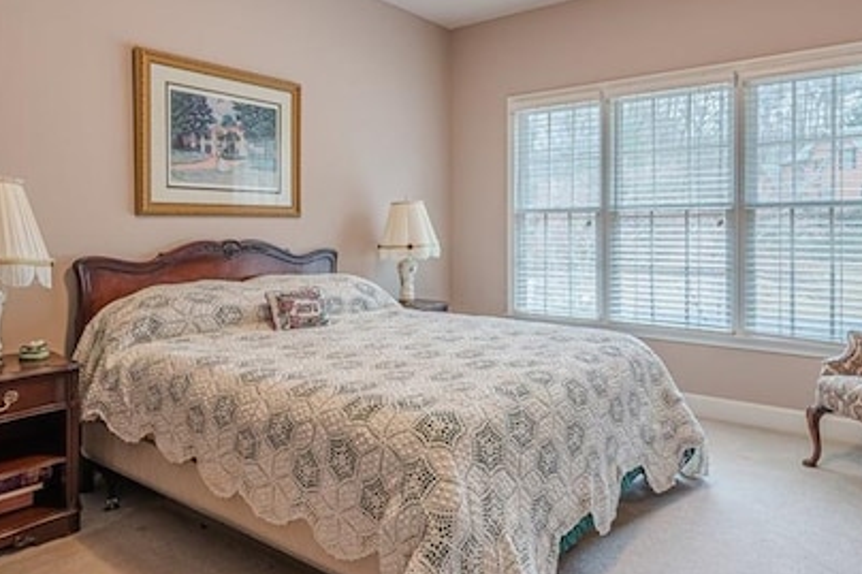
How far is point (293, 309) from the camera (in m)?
3.176
